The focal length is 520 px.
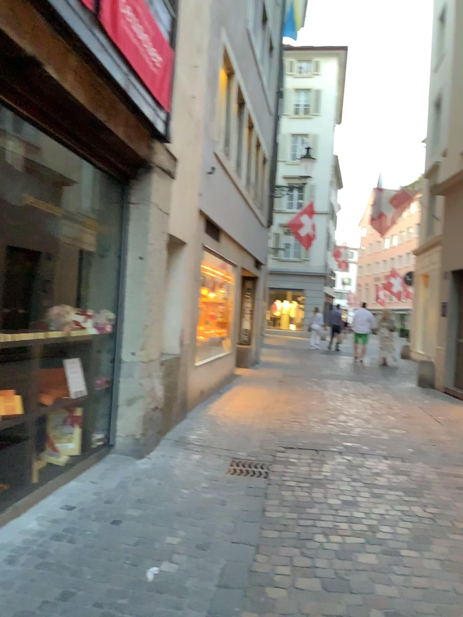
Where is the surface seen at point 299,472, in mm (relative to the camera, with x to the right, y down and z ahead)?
(598, 1492, 4512)

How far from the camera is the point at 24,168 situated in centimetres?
389

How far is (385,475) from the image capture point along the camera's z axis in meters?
4.51

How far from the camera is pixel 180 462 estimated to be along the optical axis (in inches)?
177

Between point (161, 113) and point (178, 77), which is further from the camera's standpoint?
point (178, 77)

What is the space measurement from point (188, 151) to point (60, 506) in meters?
3.28

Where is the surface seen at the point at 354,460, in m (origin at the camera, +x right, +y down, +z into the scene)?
(1.18, 1.51, 4.93)

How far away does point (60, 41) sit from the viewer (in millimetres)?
2887

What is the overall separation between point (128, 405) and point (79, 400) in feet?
1.80

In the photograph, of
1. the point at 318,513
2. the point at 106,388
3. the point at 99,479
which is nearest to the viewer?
the point at 318,513

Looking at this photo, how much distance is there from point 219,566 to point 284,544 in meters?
0.48

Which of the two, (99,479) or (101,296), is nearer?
(99,479)

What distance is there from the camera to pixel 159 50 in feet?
13.0

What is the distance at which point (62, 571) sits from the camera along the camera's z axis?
8.40 ft

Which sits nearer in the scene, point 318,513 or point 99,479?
point 318,513

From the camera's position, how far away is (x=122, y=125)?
3641 mm

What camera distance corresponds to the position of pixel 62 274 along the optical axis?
15.0 ft

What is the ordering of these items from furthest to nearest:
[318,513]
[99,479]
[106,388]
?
[106,388] → [99,479] → [318,513]

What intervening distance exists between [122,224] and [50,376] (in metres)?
1.46

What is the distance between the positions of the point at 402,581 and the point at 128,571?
143 centimetres

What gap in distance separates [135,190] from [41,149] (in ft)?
2.96

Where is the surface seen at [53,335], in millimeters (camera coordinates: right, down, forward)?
(-1348, 253, 3920)

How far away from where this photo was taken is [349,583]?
2650mm
